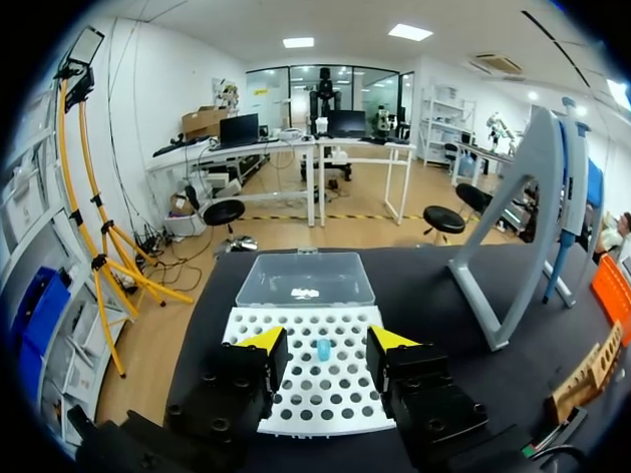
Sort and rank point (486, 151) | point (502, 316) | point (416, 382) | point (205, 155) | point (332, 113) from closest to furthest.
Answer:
point (416, 382) → point (502, 316) → point (205, 155) → point (332, 113) → point (486, 151)

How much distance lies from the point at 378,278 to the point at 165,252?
6.689 ft

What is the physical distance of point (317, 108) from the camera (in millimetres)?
2537

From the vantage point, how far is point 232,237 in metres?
1.61

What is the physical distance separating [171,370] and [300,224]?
1541mm

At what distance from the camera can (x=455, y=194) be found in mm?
2552

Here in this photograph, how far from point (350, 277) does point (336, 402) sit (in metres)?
0.17

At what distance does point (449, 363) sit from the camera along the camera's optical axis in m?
0.17

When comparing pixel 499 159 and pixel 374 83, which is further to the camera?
pixel 374 83

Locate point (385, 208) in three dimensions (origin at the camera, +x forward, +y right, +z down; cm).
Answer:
(214.1, 73.2, -29.5)

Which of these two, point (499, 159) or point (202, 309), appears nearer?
point (202, 309)

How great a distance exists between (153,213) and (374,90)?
546.2 cm

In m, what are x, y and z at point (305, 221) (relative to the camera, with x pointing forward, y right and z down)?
(1.952, -0.092, -0.133)

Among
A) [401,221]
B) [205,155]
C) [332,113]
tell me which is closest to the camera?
[205,155]

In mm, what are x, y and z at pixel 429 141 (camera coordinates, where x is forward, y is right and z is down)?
(3546, 2263, -1953)

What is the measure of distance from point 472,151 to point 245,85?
16.796ft

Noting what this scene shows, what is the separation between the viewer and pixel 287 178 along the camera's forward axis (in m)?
3.05

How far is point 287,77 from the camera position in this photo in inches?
168.10

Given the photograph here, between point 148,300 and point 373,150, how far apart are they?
4.93m

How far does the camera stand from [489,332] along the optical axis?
0.18m

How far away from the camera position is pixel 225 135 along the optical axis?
1.58 metres

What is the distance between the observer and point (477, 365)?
6.17 inches

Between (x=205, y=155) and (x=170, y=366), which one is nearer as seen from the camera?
(x=170, y=366)
